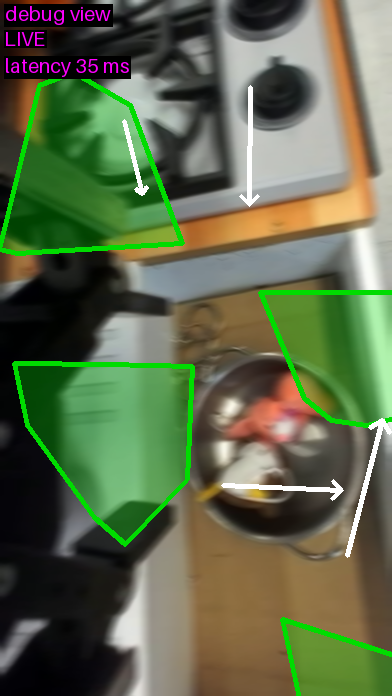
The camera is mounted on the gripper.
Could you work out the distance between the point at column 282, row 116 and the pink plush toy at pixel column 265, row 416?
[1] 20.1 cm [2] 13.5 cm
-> 1
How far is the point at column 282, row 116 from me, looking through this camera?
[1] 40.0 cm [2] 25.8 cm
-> 2
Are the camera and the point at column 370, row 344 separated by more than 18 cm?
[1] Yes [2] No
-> 1
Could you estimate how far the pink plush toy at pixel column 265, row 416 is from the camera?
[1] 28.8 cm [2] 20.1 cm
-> 1
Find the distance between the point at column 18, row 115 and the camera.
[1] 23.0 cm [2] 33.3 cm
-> 2
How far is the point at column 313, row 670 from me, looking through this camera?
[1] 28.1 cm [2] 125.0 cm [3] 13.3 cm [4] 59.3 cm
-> 1
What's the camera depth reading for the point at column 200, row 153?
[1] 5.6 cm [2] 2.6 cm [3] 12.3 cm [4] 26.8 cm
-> 4
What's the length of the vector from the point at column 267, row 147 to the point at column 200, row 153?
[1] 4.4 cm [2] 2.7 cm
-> 1
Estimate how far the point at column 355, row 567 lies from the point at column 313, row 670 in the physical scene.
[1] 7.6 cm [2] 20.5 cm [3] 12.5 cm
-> 1
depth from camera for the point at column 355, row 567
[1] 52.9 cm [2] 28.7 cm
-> 2
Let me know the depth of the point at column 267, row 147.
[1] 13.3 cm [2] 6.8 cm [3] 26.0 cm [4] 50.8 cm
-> 3
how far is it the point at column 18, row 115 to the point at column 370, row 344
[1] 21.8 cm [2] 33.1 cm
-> 2
